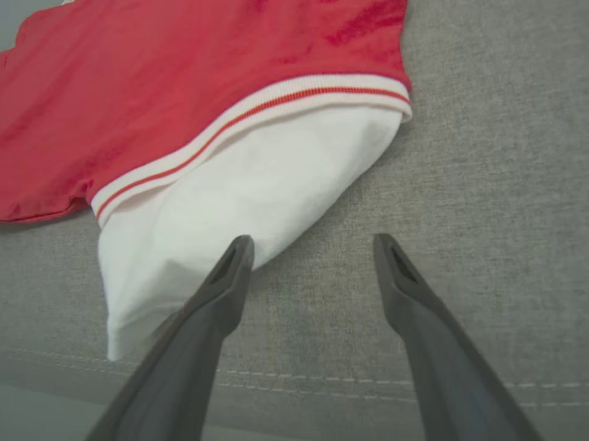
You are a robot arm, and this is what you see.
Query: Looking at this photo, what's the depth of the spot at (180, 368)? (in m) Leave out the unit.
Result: 0.06
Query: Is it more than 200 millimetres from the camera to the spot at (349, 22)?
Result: No.
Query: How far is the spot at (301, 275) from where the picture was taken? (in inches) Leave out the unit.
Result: 5
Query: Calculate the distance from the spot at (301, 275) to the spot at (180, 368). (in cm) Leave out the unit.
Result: 6
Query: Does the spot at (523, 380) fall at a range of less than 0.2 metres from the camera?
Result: Yes.
